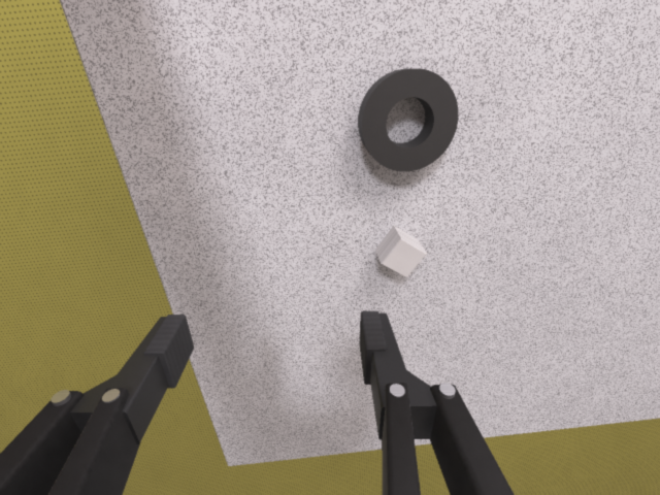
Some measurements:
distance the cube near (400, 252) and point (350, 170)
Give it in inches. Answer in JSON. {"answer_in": 2.9}
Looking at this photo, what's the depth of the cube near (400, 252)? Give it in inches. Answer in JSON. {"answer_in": 10.3}
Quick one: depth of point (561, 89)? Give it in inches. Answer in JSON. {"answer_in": 9.4}
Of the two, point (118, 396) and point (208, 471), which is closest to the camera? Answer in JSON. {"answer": "point (118, 396)"}
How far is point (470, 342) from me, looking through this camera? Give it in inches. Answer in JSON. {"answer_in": 13.6}
